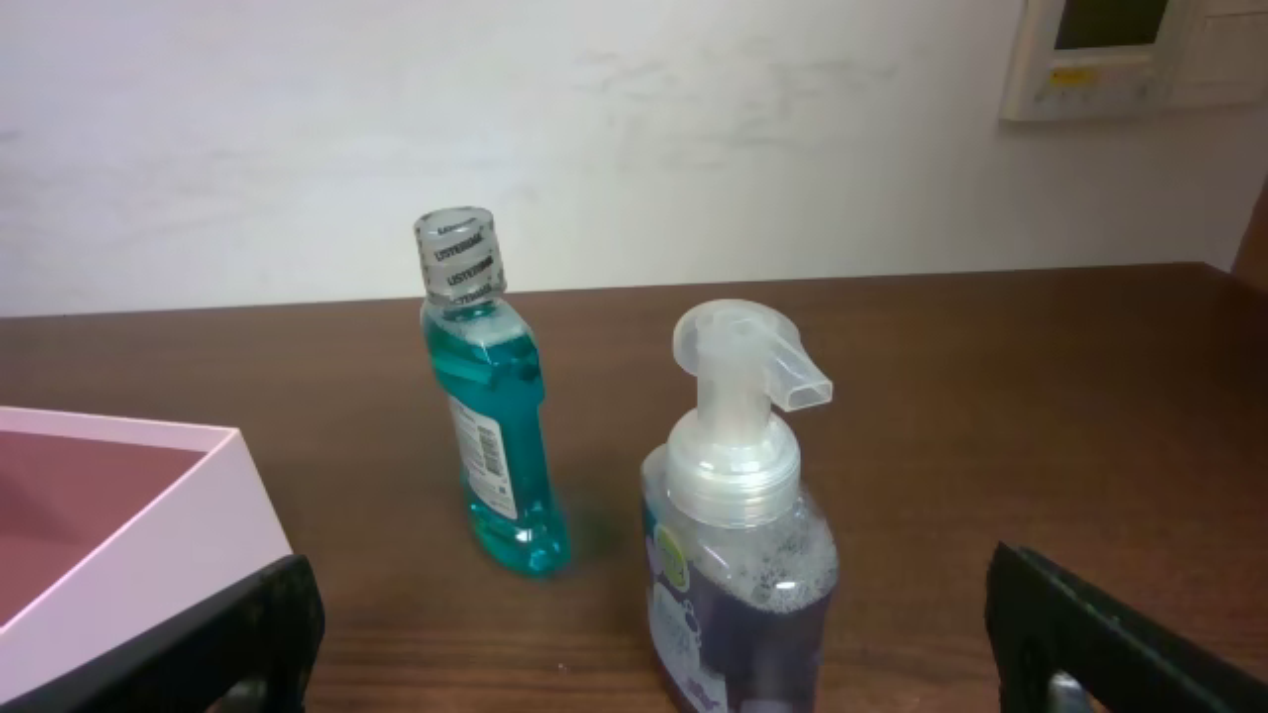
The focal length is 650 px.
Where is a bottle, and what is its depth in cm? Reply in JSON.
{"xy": [741, 547], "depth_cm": 18.6}
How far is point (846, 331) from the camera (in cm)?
51.8
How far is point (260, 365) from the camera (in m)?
0.52
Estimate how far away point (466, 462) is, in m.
0.30
